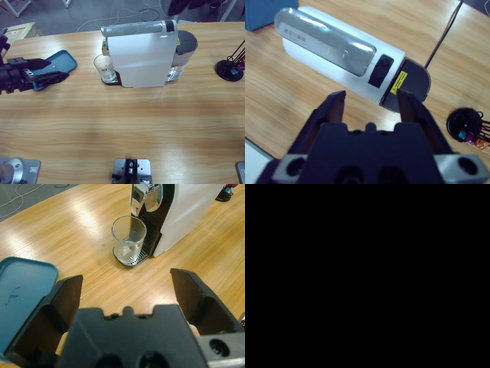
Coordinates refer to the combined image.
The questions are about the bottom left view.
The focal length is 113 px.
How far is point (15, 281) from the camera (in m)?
0.294
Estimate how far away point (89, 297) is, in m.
0.293
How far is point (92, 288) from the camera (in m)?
0.301
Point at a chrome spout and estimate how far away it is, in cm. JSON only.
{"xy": [147, 195], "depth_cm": 17.3}
